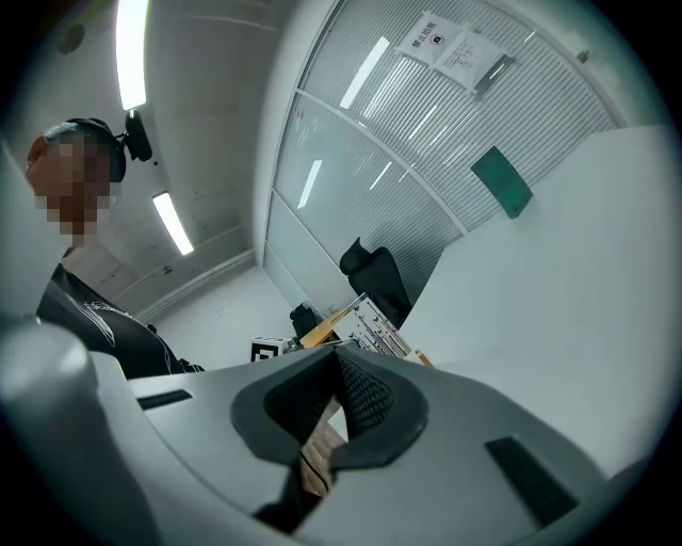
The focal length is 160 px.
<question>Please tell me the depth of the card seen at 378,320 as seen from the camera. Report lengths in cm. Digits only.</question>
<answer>29.0</answer>
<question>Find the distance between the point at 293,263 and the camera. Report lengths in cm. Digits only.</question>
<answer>235.3</answer>
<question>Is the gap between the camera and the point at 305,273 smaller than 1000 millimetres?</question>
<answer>no</answer>
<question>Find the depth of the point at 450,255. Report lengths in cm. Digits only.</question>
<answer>71.6</answer>
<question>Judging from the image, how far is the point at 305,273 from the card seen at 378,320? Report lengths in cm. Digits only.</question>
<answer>202.3</answer>
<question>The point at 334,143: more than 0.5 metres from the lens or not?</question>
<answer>yes</answer>
